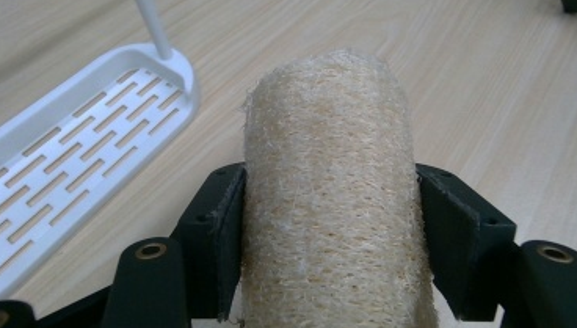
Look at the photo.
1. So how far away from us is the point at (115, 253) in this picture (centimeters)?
16.0
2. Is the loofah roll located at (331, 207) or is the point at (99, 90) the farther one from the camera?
point at (99, 90)
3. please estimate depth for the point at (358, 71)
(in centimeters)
7.5
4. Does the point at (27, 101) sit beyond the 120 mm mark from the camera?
Yes.
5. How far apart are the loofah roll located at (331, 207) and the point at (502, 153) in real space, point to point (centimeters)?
16.6
